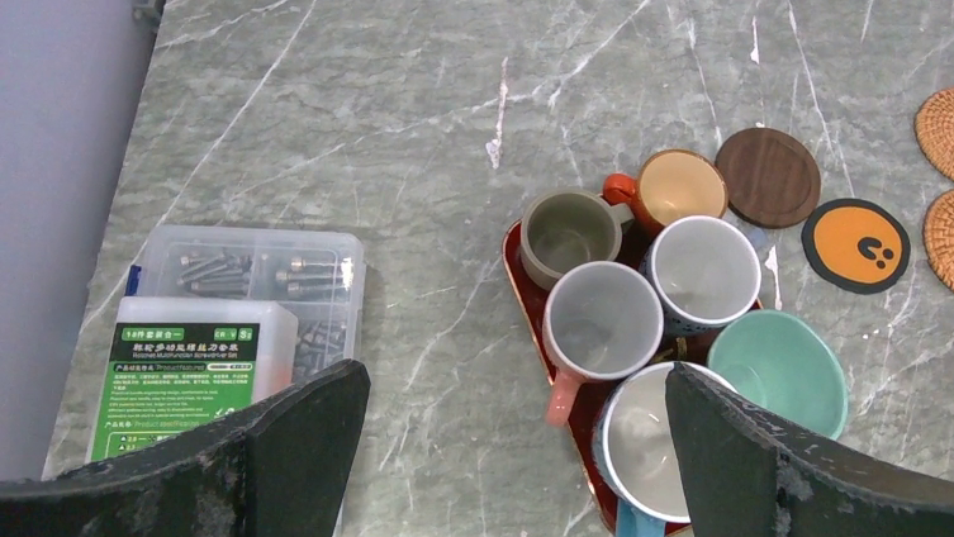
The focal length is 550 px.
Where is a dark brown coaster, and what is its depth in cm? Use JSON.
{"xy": [767, 164], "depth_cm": 44.9}
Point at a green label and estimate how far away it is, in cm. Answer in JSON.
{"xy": [176, 379], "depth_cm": 28.7}
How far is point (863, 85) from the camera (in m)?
0.486
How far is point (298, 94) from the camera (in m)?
0.434
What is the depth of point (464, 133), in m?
0.438
